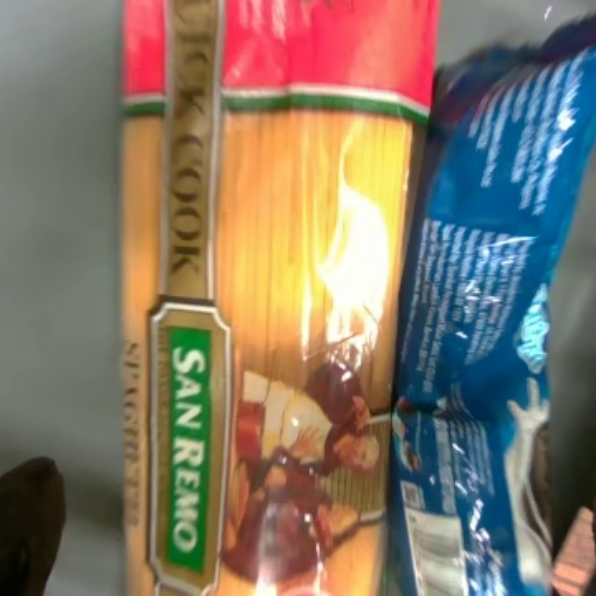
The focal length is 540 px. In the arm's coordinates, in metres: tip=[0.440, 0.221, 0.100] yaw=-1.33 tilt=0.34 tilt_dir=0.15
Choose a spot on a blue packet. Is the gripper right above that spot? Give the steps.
Blue packet: pixel (523, 98)
Where the gripper would land: (313, 415)
Error right in the picture ~ 0.048 m
Error up in the picture ~ 0.077 m
Picture right, in the arm's axes = (cos(yaw), sin(yaw)) = (cos(-1.33), sin(-1.33)) = (0.238, -0.971)
Picture up, in the arm's axes = (-sin(yaw), cos(yaw)) = (0.971, 0.238)
Move = error right * picture right + error up * picture up = 0.048 * (0.238, -0.971) + 0.077 * (0.971, 0.238) = (0.086, -0.028) m
New position = tip + move = (0.440, 0.221) + (0.086, -0.028) = (0.526, 0.193) m
Length of the move = sqrt(0.086**2 + (-0.028)**2) = 0.090 m
Lined up (within 0.02 m)? 0.090 >= 0.02, so no
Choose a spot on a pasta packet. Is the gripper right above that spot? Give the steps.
Pasta packet: pixel (277, 85)
Where the gripper would land: (313, 415)
Error right in the picture ~ -0.009 m
Error up in the picture ~ 0.080 m
Picture right, in the arm's axes = (cos(yaw), sin(yaw)) = (cos(-1.33), sin(-1.33)) = (0.238, -0.971)
Picture up, in the arm's axes = (-sin(yaw), cos(yaw)) = (0.971, 0.238)
Move = error right * picture right + error up * picture up = -0.009 * (0.238, -0.971) + 0.080 * (0.971, 0.238) = (0.076, 0.028) m
New position = tip + move = (0.440, 0.221) + (0.076, 0.028) = (0.516, 0.249) m
Length of the move = sqrt(0.076**2 + 0.028**2) = 0.081 m
Lined up (within 0.02 m)? 0.081 >= 0.02, so no
